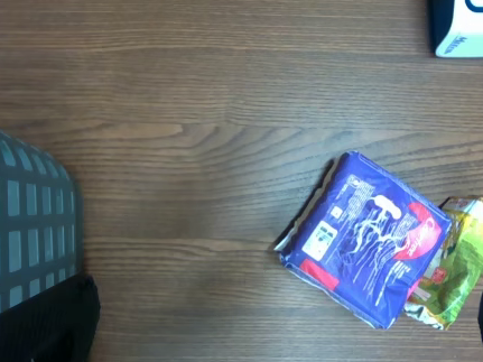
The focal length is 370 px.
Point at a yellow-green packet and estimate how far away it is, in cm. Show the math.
Position in the image: (462, 259)
Opposite edges: (428, 323), (481, 197)
Apparent size = √((481 - 428)² + (323 - 197)²) = 137 px
Actual size ≈ 13.3 cm
Distance from the camera = focal length · actual size / apparent size = 370 · 13.3 / 137 = 35.9 cm
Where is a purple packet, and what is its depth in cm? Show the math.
Position in the image: (360, 244)
Opposite edges: (328, 294), (403, 184)
Apparent size = √((403 - 328)² + (294 - 184)²) = 133 px
Actual size ≈ 12.5 cm
Distance from the camera = focal length · actual size / apparent size = 370 · 12.5 / 133 = 34.8 cm
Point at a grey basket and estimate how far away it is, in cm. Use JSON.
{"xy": [1, 196], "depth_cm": 23.1}
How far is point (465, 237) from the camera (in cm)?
35.3
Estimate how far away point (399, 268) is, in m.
0.338
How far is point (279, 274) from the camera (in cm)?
39.0
